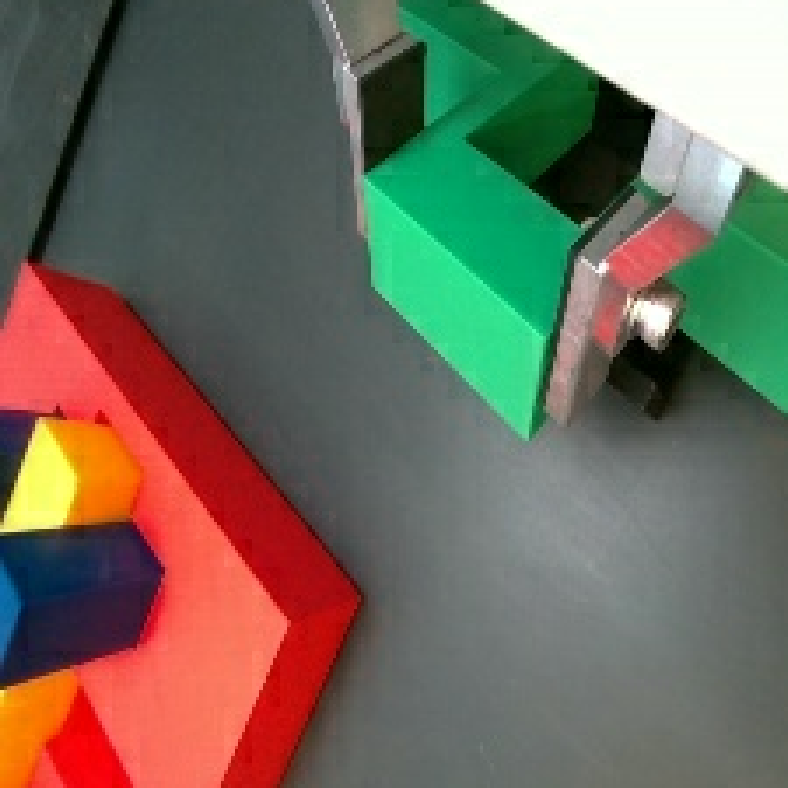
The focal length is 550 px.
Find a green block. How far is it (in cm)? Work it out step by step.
Position in the image: (464, 246)
Opposite edges: (364, 187), (574, 227)
Span in the image = sqrt((574 - 364)^2 + (227 - 187)^2) = 214 px
Actual span: about 5.9 cm
Depth = focal length * actual span / span in the image = 550 * 5.9 / 214 = 15.2 cm
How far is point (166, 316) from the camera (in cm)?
32.6
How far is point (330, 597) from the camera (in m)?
0.236
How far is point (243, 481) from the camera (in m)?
0.264
